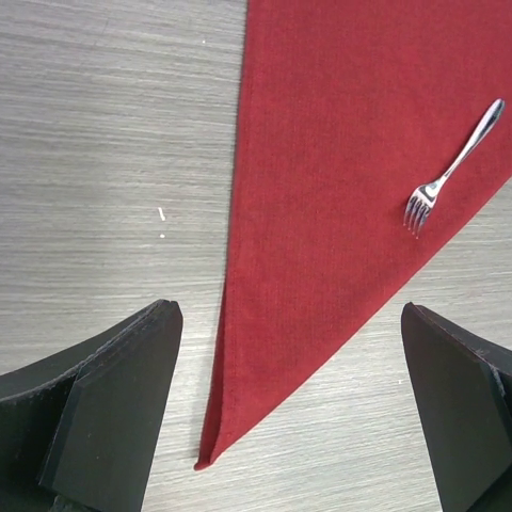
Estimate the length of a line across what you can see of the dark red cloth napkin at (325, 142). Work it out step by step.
True size ≈ 25.1 cm
Opposite edges: (244, 61), (435, 252)
Size in pixels = √((435 − 244)² + (252 − 61)²) = 270 px
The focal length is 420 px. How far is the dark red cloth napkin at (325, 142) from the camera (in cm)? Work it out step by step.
Depth = focal length × true size ÷ size in pixels = 420 × 25.1 ÷ 270 = 39.0 cm
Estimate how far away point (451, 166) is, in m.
0.420
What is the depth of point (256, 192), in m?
0.359
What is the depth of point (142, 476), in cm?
11.2
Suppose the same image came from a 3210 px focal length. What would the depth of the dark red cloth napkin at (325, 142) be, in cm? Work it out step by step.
Depth = focal length × true size ÷ size in pixels = 3210 × 25.1 ÷ 270 = 298.4 cm
